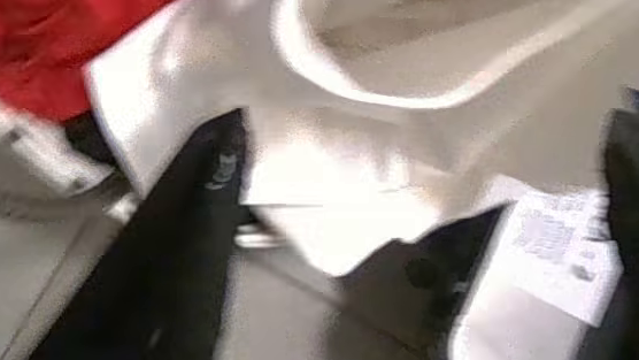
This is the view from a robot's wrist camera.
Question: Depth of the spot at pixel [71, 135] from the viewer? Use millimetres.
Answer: 422 mm

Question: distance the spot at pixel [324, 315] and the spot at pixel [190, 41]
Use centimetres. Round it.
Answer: 40 cm

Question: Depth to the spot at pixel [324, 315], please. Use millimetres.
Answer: 721 mm

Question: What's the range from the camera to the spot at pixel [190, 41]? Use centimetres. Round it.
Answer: 38 cm

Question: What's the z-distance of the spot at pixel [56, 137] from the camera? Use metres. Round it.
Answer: 0.42 m

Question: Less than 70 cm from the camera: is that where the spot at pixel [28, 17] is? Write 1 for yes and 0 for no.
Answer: 1

